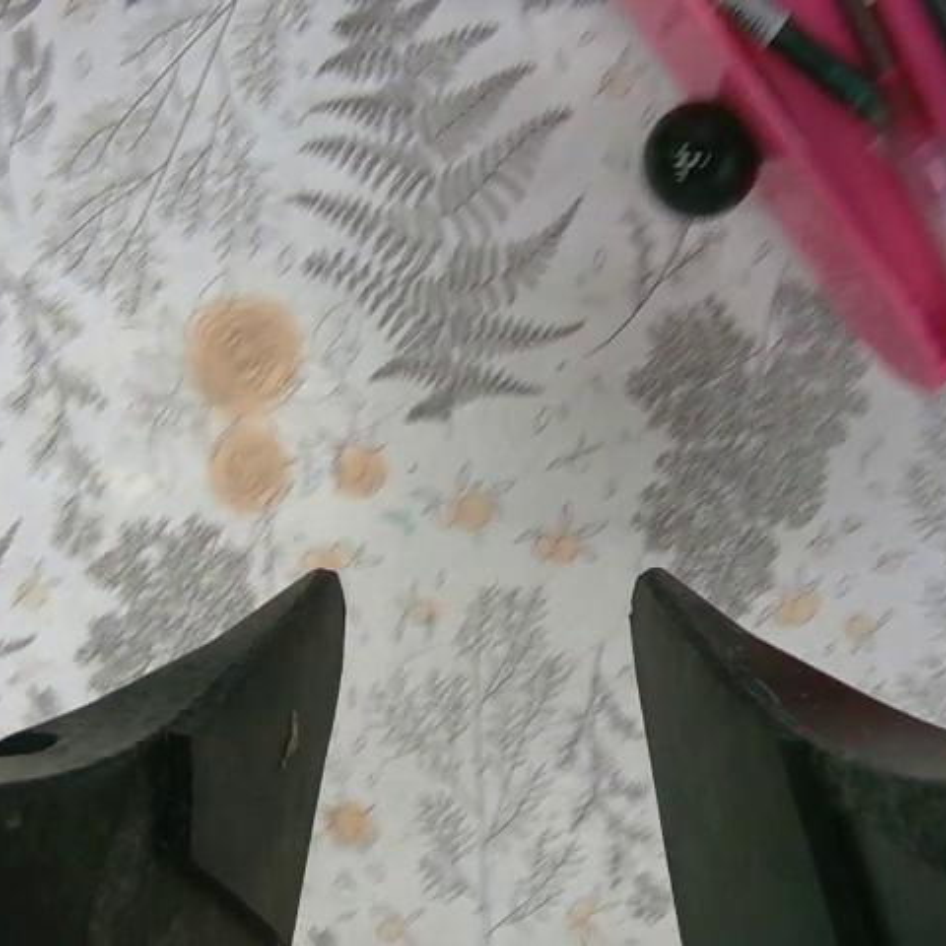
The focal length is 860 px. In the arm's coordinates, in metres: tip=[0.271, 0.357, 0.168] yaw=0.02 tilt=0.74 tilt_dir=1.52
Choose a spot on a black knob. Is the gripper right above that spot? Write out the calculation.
Black knob: at (700, 146)
Spot straight below the gripper: (464, 473)
Error right in the picture ≈ 0.059 m
Error up in the picture ≈ 0.093 m
Picture right, in the arm's axes = (cos(yaw), sin(yaw)) = (cos(0.02), sin(0.02)) = (1.000, 0.020)
Picture up, in the arm's axes = (-sin(yaw), cos(yaw)) = (-0.020, 1.000)
Move = error right · picture right + error up · picture up = 0.059 · (1.000, 0.020) + 0.093 · (-0.020, 1.000) = (0.057, 0.094) m
Target = tip + move = (0.271, 0.357) + (0.057, 0.094) = (0.328, 0.451) m
Distance to move = √(0.057² + 0.094²) = 0.110 m
Lined up (within 0.02 m)? 0.110 ≥ 0.02, so no
